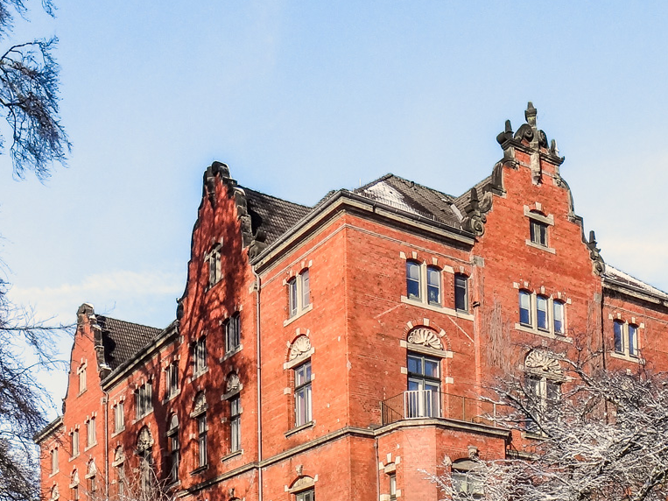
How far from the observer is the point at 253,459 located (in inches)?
1214

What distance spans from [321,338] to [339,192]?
4.27m

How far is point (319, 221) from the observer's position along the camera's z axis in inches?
1123

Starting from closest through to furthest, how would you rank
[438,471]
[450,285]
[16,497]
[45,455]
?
[16,497], [438,471], [450,285], [45,455]

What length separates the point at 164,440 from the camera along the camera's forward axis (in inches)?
1509

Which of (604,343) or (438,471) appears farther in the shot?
(604,343)

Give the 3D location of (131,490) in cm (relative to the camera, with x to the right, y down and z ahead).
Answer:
(-604, 719, 2912)

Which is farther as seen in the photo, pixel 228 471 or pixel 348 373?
pixel 228 471

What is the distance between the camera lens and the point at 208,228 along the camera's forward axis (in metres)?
35.7

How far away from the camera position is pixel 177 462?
37.1 metres

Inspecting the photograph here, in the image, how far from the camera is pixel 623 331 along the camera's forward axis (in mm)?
33872

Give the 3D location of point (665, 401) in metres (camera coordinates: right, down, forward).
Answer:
(5.69, 2.58, 15.92)

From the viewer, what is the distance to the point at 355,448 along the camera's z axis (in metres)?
25.8

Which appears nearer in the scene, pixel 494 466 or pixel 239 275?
pixel 494 466

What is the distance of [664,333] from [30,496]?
2522cm

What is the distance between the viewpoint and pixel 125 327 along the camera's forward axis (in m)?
51.1

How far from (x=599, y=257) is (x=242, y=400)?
13326 mm

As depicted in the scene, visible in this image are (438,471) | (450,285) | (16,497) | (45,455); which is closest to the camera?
(16,497)

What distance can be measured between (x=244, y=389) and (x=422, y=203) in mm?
8455

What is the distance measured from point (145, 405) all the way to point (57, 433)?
71.5ft

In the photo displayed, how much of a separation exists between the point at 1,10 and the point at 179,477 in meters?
22.5

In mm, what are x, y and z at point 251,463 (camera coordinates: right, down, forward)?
(-2623, 6809, 30695)

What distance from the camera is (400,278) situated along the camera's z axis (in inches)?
1115
